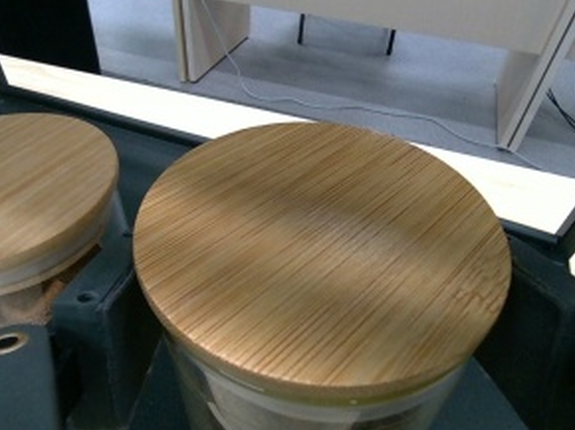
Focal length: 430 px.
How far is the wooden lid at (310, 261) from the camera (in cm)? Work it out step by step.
True size ≈ 5.5 cm
Endpoints: (135, 261), (508, 261)
Size in the image = 508 - 135 = 373 px
Depth = focal length × true size / size in the image = 430 × 5.5 / 373 = 6.3 cm
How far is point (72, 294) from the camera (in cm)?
6.5
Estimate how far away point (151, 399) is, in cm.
16.5
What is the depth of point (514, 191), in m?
0.286
